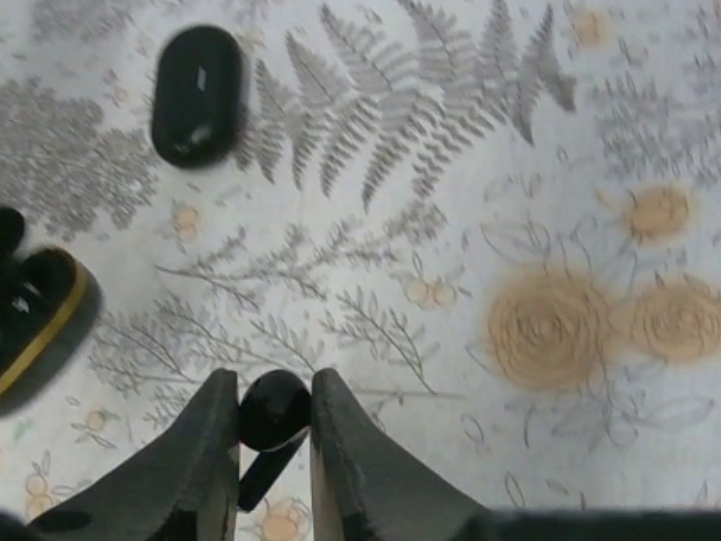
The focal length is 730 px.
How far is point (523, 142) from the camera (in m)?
0.28
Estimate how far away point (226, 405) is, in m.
0.12
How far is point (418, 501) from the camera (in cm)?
8.0
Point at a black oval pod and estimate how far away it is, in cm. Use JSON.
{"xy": [199, 64], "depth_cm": 31.0}
